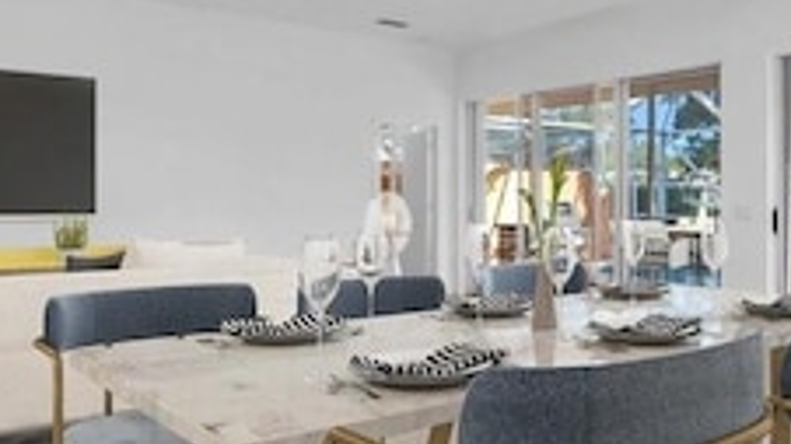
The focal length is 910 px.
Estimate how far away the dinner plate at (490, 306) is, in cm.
226.8
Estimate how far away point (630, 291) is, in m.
2.580
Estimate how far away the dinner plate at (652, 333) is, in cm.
187.4
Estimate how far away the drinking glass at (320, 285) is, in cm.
190.8
